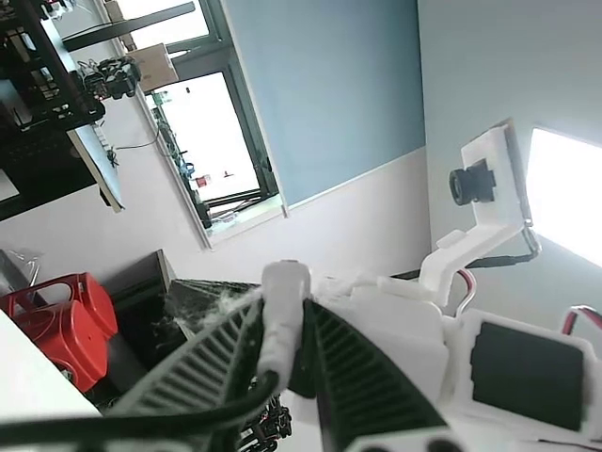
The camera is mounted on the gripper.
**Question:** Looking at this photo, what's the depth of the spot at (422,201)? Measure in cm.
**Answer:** 276.6 centimeters

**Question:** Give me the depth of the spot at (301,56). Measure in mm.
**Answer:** 1993 millimeters

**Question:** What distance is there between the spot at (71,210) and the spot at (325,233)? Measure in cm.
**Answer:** 135.8 centimeters

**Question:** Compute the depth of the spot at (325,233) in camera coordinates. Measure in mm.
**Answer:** 2578 millimeters

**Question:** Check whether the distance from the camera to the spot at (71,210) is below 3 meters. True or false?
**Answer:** true

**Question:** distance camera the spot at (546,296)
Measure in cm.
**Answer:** 210.3 centimeters

